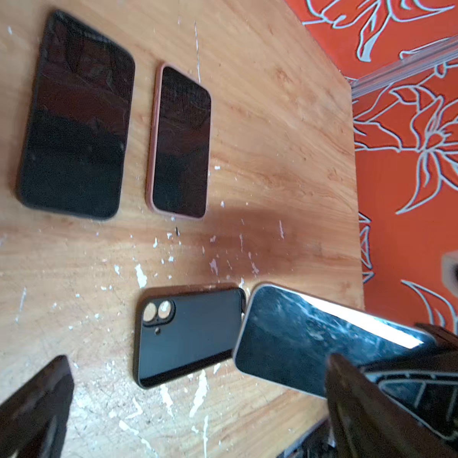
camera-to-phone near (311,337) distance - 7.8 inches
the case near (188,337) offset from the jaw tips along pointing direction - 5.0 inches
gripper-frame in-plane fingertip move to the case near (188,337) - left 0.2 inches / down 5.3 inches
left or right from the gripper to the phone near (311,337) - right
